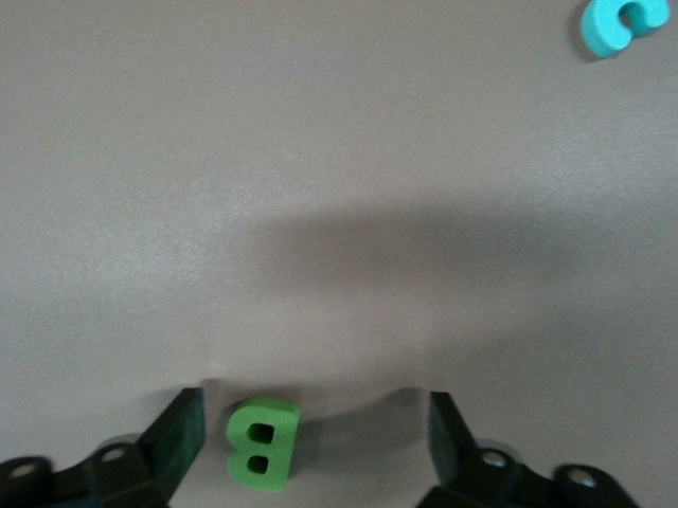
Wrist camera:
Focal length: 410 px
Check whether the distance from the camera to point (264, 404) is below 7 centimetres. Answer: No
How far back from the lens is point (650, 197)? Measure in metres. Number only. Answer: 0.152
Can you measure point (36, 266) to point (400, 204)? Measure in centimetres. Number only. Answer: 13.8
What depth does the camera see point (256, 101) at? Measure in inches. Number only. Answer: 5.9
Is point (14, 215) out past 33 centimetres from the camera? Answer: No
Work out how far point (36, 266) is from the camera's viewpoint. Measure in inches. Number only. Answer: 6.0
